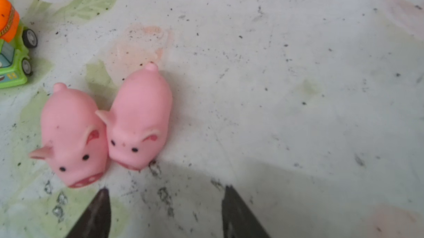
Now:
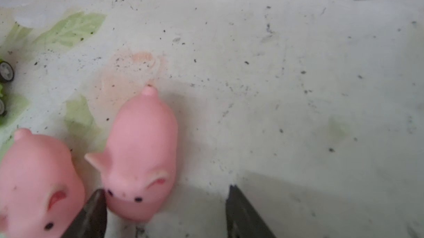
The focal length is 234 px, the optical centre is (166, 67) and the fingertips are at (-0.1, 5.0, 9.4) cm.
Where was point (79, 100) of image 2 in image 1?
[98, 63]
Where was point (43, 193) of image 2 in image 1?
[82, 131]
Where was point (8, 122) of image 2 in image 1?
[35, 81]
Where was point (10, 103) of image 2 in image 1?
[36, 65]
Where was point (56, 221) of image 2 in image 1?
[91, 154]
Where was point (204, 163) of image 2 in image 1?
[204, 113]
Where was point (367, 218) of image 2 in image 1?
[327, 151]
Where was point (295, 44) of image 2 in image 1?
[281, 23]
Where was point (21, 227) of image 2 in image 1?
[64, 156]
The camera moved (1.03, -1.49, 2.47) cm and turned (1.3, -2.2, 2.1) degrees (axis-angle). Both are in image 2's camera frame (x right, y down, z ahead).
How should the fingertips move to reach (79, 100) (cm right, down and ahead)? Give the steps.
Same point in image 1: (98, 63)
Lens distortion: small
Corrected for the turn = (98, 63) rotated by (-1.3, 2.2, -2.1) degrees = (108, 71)
Parallax in x = 108 - 79 = 29 px
Pixels from centre = 108 - 166 = -58 px
Depth = (focal length * move right - pixels from centre * move ahead) / parallax = (234 * 1.03 - (-58) * 2.47) / 29 = (241.02 - (-143.26)) / 29 = 384.28 / 29 = 13.3 cm
Right of the camera ≈ -4.9 cm
Down from the camera ≈ 1.7 cm
From the fingertips = (right, down, depth) - fingertips = (-4.9, 1.7, 13.3) - (-0.1, 5.0, 9.4) = (-4.8, -3.3, 3.9) cm
Between the fingers? no
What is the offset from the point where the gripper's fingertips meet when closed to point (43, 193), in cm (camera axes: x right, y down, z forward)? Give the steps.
Same point in image 1: (82, 131)
Lens distortion: small
Corrected for the turn = (82, 131) rotated by (-1.3, 2.2, -2.1) degrees = (94, 139)
Parallax in y = 139 - 193 = -54 px
Pixels from centre = 139 - 67 = 72 px
Depth = (focal length * move down - pixels from centre * move ahead) / parallax = (234 * (-1.49) - 72 * 2.47) / (-54) = (-348.66 - 177.84) / (-54) = -526.5 / (-54) = 9.8 cm
Right of the camera ≈ -5.1 cm
Down from the camera ≈ 4.9 cm
From the fingertips = (right, down, depth) - fingertips = (-5.1, 4.9, 9.8) - (-0.1, 5.0, 9.4) = (-5.0, -0.1, 0.4) cm
Between the fingers? maybe
